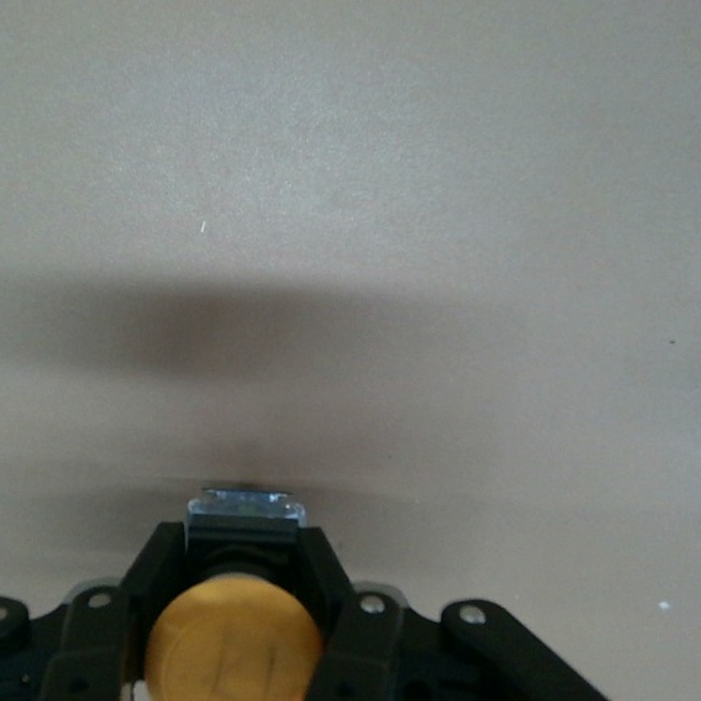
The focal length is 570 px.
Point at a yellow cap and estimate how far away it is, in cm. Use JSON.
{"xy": [235, 638], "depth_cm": 11.6}
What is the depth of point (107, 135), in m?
0.180
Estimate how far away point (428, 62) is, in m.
0.181
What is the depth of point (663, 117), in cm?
18.7
